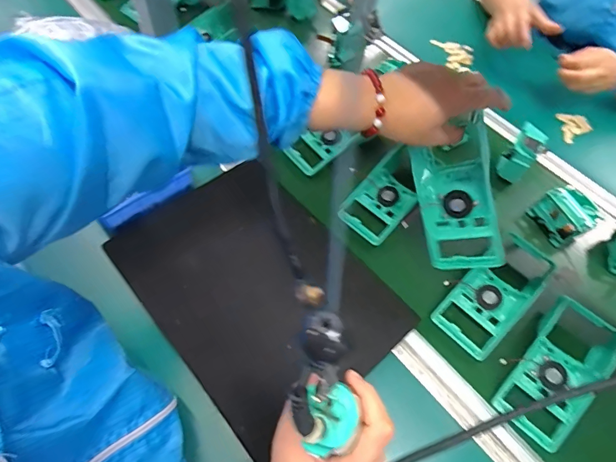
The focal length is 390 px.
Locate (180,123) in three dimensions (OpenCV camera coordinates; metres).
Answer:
(-0.102, -0.086, 0.315)

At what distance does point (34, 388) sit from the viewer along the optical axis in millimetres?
264

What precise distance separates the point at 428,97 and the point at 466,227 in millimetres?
167

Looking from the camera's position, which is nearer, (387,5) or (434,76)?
(434,76)

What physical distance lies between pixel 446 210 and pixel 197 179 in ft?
1.144

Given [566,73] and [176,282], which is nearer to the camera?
[176,282]

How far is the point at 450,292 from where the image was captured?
1.736 ft

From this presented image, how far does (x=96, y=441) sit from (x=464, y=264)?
1.358ft

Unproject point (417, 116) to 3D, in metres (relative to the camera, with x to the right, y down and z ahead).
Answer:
(0.109, -0.114, 0.394)

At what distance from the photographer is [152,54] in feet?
1.022

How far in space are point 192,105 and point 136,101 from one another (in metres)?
0.042

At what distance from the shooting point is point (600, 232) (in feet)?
2.038

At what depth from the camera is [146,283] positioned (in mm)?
488

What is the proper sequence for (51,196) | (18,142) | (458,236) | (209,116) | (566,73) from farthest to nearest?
(566,73)
(458,236)
(209,116)
(51,196)
(18,142)

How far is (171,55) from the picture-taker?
0.320 m

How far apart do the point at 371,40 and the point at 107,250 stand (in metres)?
0.670

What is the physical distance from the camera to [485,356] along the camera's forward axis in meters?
0.506

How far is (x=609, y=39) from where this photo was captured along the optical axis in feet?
2.728

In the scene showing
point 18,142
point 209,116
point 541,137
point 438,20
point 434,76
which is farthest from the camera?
point 438,20

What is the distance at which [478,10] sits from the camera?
3.129 feet

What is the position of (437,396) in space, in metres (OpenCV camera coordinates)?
(0.158, 0.202, 0.480)

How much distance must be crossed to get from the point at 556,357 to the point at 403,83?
1.305ft

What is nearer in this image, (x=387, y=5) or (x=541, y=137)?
(x=541, y=137)
